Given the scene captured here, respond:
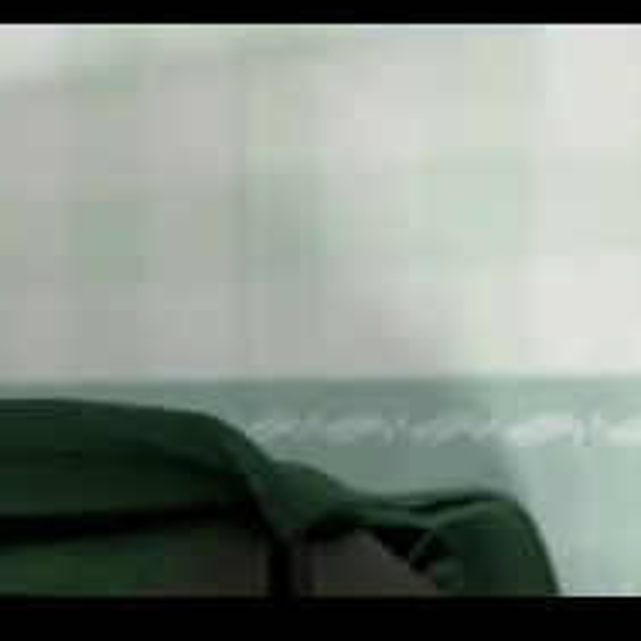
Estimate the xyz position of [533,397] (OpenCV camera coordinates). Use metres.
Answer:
(0.081, 0.029, 0.300)

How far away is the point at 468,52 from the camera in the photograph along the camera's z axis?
11.94 inches

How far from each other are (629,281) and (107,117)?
228mm

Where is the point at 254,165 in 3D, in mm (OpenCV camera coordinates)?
(-28, -65, 331)

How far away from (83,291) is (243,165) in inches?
3.78

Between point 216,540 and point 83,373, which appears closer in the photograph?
point 216,540

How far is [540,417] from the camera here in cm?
30.0

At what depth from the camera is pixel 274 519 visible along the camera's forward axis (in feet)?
0.56

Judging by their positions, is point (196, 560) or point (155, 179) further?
point (155, 179)

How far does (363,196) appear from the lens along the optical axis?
31.8 cm

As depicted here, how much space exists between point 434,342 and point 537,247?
5.2 cm

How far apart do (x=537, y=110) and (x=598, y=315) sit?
0.08 metres

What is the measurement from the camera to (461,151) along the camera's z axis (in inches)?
12.02

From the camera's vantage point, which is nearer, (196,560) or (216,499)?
(196,560)

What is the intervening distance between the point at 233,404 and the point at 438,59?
162 millimetres

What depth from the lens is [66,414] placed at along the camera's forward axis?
359mm

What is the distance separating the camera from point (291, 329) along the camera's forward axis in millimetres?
328

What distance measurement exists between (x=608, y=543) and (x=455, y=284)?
11.2 cm

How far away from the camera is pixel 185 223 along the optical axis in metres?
0.34

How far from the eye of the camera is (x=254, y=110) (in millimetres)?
330

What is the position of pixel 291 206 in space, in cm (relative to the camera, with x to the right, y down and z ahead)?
(-1.2, -4.7, 32.7)
